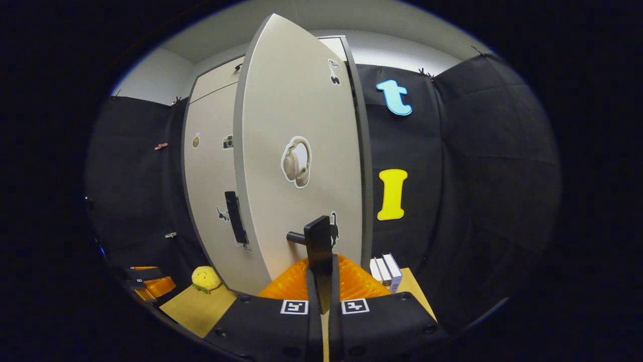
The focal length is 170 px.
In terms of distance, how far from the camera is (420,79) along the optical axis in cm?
52.8

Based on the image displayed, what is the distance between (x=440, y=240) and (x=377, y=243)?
371mm

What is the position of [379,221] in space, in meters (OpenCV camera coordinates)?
(0.249, 0.185, 0.669)

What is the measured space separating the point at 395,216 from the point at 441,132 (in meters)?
0.51

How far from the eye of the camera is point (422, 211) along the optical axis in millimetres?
654

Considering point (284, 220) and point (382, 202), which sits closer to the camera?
point (284, 220)

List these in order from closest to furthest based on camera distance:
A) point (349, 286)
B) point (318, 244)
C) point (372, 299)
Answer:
point (372, 299), point (349, 286), point (318, 244)

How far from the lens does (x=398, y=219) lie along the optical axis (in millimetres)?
671

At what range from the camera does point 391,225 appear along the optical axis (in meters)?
0.67

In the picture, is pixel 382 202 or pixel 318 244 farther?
pixel 382 202

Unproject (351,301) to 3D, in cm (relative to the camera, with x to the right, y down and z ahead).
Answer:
(1.5, 6.8, 6.1)

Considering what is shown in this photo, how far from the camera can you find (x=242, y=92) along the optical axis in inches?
3.40

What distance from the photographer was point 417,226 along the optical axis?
0.67 metres

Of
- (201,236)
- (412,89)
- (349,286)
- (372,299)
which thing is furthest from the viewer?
(412,89)

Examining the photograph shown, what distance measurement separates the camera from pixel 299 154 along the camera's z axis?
133 mm

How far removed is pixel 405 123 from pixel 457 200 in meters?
0.50

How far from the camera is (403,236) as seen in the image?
2.217 ft

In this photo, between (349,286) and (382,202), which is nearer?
(349,286)

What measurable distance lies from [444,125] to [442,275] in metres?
1.01

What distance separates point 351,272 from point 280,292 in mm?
53

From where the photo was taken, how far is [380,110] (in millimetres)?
629

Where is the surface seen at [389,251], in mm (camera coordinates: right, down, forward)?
(326, 371, 685)

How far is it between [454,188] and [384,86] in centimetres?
65.7
